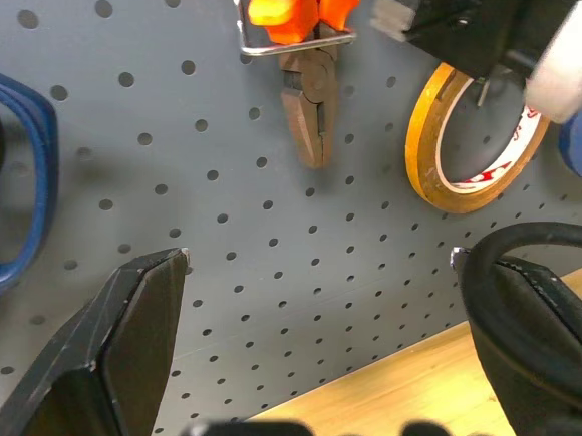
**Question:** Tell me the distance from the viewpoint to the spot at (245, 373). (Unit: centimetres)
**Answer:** Approximately 28.5 centimetres.

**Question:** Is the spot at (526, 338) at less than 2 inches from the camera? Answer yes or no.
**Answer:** No.

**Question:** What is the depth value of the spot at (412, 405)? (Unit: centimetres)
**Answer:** About 29.2 centimetres.

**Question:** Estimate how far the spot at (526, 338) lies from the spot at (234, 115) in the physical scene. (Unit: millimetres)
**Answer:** Somewhere around 154 millimetres.

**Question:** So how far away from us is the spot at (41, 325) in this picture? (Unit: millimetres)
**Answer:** 201 millimetres from the camera.

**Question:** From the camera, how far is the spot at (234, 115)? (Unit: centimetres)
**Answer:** 19.0 centimetres, roughly.

